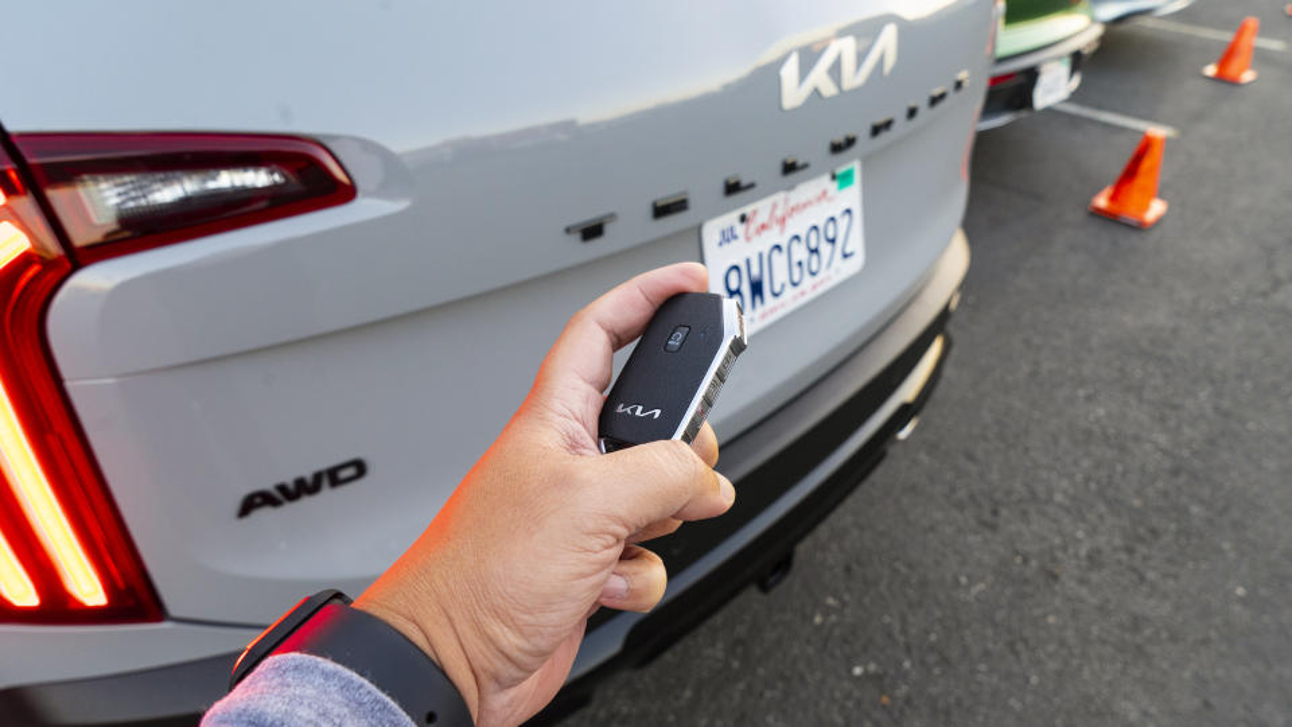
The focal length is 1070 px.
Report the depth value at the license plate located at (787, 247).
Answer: 161.4 centimeters
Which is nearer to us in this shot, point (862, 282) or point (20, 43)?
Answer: point (20, 43)
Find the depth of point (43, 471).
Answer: 110.2 centimeters
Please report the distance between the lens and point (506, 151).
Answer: 118.5 centimeters
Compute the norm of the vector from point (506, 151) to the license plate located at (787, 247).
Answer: 56.9 centimeters
